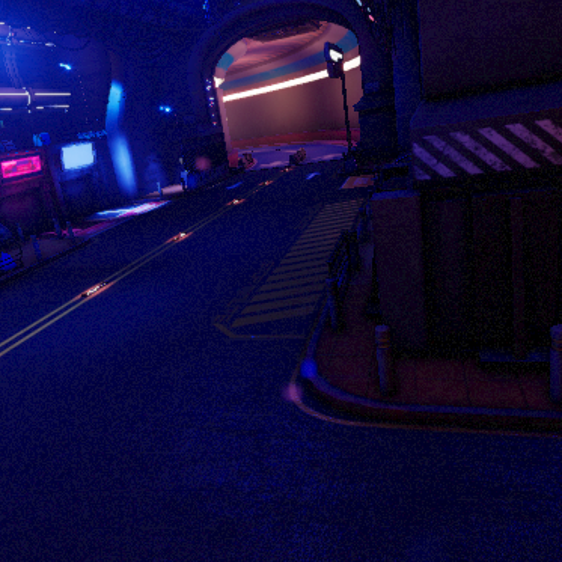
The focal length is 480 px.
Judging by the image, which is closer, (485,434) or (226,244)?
(485,434)

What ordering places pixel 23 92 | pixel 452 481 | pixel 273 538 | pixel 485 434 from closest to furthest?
1. pixel 273 538
2. pixel 452 481
3. pixel 485 434
4. pixel 23 92

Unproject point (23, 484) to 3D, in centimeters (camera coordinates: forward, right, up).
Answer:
(671, -370, -290)

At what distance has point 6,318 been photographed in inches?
536

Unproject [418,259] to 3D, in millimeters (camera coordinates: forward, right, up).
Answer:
(7810, 2126, 344)

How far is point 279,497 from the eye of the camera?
236 inches

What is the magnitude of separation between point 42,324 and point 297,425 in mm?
8737

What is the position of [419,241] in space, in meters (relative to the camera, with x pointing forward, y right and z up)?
(7.70, 2.12, 0.62)

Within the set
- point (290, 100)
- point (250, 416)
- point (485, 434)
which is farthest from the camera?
point (290, 100)

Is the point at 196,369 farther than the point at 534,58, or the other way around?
the point at 196,369

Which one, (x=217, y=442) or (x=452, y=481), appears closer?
(x=452, y=481)

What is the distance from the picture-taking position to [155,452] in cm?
705

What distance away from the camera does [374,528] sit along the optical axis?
5.44 meters

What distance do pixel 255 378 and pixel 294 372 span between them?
71 cm

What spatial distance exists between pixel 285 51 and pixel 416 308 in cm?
5966

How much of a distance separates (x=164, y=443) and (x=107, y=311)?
679 centimetres

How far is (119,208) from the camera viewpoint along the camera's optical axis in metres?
32.2

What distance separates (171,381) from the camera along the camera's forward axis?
8.94m

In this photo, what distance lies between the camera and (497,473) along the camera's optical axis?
599 centimetres

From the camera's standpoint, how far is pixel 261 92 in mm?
72710

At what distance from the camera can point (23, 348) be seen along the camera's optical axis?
446 inches

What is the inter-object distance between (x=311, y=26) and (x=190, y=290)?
34507 millimetres

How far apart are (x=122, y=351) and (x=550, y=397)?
795 cm
